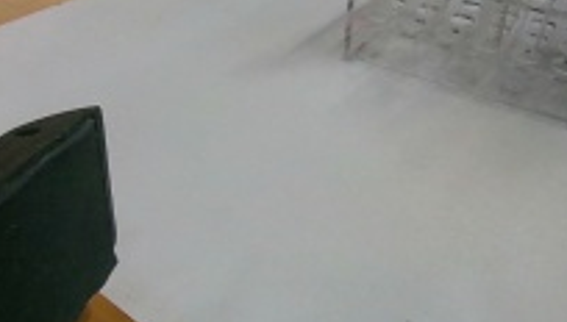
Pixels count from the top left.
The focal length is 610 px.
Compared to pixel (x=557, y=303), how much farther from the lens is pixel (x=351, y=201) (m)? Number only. 0.048
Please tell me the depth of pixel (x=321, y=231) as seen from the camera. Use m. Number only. 0.280
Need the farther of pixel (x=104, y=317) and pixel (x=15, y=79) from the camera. pixel (x=15, y=79)
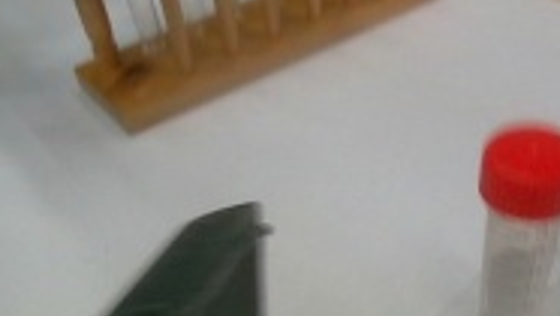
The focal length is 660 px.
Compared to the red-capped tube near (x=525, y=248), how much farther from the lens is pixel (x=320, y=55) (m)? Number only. 0.286
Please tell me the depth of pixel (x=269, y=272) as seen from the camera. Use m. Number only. 0.283
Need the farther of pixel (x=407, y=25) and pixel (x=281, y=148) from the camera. pixel (x=407, y=25)
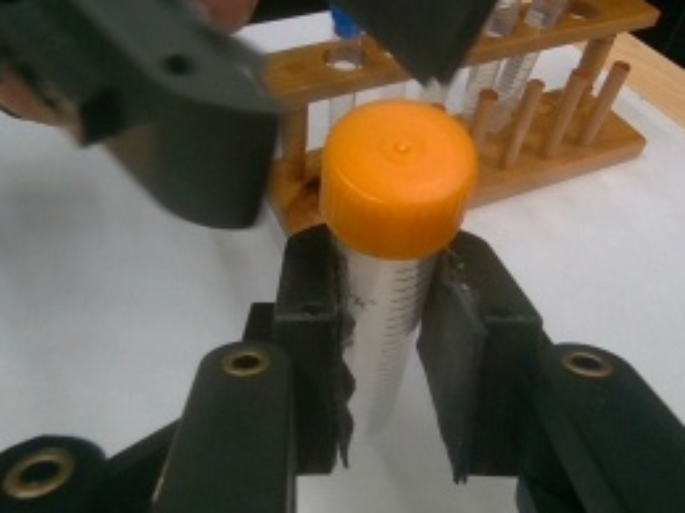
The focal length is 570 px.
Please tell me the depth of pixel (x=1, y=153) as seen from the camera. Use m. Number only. 0.350
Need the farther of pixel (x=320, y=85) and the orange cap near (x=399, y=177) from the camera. pixel (x=320, y=85)
